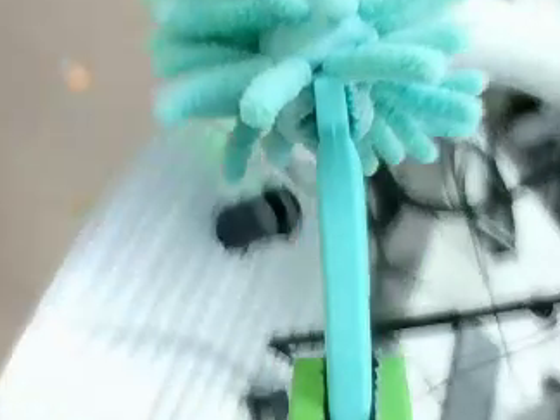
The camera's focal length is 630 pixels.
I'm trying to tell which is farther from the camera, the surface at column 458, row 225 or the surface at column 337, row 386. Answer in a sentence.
Of the pair the surface at column 458, row 225 and the surface at column 337, row 386, the one farther out is the surface at column 458, row 225.

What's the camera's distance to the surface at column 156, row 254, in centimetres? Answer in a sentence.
The surface at column 156, row 254 appears at a camera distance of 82.1 cm.

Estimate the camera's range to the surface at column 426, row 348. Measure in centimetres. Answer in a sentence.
The surface at column 426, row 348 has a depth from the camera of 96.8 cm.

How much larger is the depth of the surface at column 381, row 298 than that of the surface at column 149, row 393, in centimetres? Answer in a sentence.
The front-to-back separation from the surface at column 149, row 393 back to the surface at column 381, row 298 is 28.5 cm.

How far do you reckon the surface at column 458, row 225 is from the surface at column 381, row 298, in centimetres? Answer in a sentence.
The distance from the surface at column 458, row 225 to the surface at column 381, row 298 is 21.2 cm.

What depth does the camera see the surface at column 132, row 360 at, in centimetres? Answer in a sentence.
The surface at column 132, row 360 sits 75.9 cm from the camera.

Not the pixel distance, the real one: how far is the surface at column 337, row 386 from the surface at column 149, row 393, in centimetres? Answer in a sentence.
The segment joining the surface at column 337, row 386 and the surface at column 149, row 393 has a length of 69.3 cm.

